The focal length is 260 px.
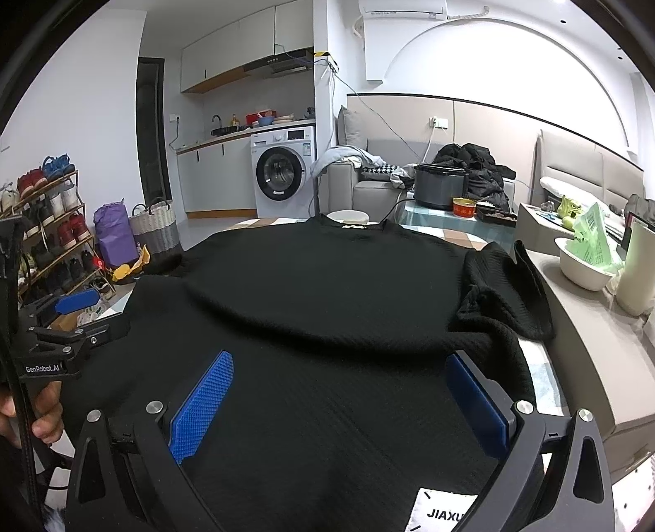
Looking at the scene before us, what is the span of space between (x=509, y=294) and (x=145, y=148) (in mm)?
3912

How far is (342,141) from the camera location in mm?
2356

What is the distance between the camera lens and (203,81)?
2.452m

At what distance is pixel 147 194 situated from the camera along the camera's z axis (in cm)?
281.5

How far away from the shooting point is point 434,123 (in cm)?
241.5

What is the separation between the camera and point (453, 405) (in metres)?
0.179

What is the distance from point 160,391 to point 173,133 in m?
3.913

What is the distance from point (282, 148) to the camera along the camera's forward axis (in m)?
2.324

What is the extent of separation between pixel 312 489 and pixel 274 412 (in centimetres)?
7.8

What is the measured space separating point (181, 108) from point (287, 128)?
199.0 centimetres

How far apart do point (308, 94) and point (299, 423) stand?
128.16 inches

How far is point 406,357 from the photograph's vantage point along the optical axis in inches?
9.08

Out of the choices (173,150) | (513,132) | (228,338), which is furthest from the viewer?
(173,150)

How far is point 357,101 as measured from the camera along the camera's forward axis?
2494 millimetres

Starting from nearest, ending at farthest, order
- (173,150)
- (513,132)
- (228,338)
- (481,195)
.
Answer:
(228,338), (481,195), (513,132), (173,150)

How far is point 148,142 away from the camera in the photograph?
2.532 meters

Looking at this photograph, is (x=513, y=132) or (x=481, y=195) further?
(x=513, y=132)

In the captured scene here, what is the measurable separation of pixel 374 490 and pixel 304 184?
2.550m

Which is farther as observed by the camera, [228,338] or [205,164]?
[205,164]

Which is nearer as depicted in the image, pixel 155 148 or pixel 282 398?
pixel 282 398

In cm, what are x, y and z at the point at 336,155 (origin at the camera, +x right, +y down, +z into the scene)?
(7.4, -95.9, 205.5)

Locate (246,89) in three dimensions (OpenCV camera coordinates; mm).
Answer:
(-1108, -2390, 2707)

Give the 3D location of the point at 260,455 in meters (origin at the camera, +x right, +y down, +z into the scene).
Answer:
(-0.053, 0.142, 0.149)
